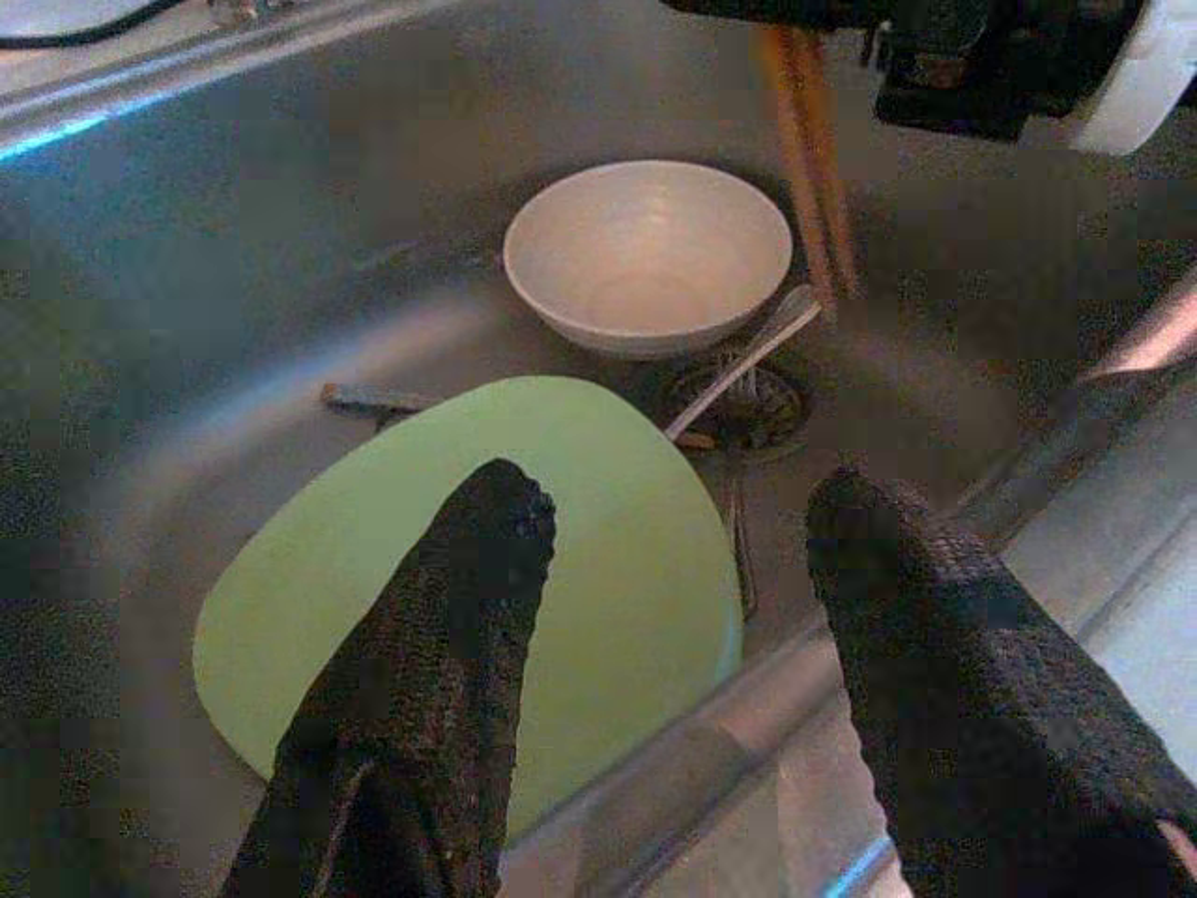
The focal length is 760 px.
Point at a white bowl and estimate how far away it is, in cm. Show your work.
Pixel: (642, 260)
Opposite edges: (505, 260), (790, 260)
Span in pixels = 790 - 505 = 285 px
Physical span ≈ 15.5 cm
Distance = focal length · physical span / span in pixels = 760 · 15.5 / 285 = 41.3 cm
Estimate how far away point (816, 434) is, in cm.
40.8
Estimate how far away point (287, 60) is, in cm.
34.5
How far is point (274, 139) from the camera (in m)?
0.359
